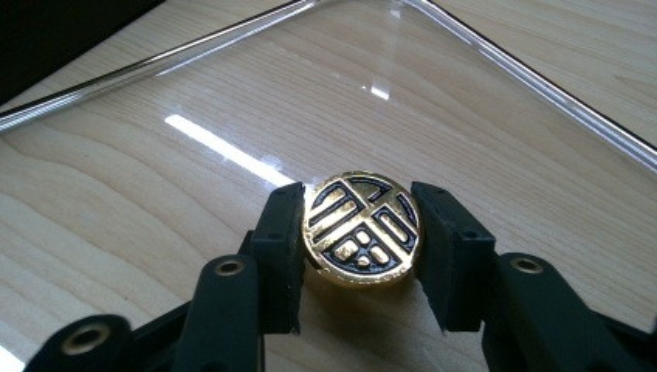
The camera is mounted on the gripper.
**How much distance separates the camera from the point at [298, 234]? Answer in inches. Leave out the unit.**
3.2

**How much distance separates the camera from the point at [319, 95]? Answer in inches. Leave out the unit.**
6.0

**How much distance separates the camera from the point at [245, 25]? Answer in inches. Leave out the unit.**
7.0

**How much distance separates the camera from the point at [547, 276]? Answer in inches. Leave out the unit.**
2.5

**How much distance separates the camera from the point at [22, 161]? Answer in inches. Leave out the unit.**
5.0

